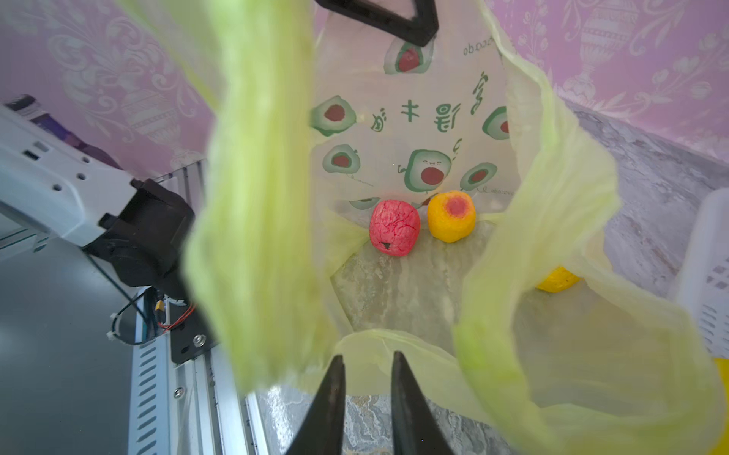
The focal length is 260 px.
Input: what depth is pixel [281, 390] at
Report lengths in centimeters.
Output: 27.5 cm.
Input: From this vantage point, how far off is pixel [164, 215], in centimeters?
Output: 27.6 cm.
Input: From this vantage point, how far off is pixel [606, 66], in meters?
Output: 0.481 m.
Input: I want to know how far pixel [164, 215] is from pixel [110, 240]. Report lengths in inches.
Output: 1.9 in.
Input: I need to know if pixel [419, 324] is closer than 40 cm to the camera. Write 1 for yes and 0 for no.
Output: 1
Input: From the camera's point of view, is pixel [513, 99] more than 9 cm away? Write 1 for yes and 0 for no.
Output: 1
